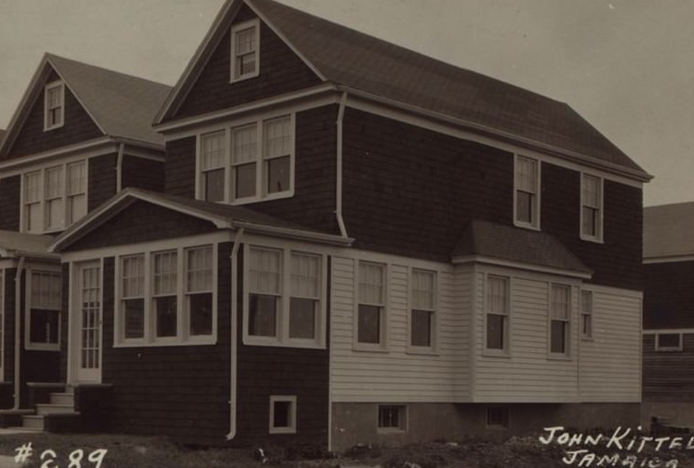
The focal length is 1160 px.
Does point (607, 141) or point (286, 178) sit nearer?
point (286, 178)

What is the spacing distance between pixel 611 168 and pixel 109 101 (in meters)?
13.8

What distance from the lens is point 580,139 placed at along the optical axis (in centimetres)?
3185

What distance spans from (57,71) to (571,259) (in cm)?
1456

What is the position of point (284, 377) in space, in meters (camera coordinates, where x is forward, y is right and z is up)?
(22.38, -1.20, -2.77)

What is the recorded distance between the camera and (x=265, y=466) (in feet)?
64.0

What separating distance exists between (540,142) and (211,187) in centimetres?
863

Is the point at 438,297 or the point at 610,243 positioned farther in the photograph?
the point at 610,243

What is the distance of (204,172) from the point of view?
26404 mm

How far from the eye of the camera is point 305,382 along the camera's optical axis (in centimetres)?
2279

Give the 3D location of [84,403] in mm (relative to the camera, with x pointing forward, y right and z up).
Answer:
(22831, -5185, -3351)

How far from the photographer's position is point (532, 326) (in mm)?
27713

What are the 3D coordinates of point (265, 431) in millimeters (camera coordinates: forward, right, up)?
(21867, -1538, -3728)

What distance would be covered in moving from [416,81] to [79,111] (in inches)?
373

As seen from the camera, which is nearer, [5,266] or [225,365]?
[225,365]

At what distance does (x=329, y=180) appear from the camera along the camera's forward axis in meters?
23.8

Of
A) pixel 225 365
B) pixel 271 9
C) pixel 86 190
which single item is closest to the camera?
pixel 225 365

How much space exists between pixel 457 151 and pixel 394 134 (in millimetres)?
2386

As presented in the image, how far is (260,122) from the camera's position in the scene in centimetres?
2516

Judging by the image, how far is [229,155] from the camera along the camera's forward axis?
2569 cm

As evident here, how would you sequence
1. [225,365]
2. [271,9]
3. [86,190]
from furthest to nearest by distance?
[86,190]
[271,9]
[225,365]

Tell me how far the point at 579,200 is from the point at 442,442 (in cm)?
892

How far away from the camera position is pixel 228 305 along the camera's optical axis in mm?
21535
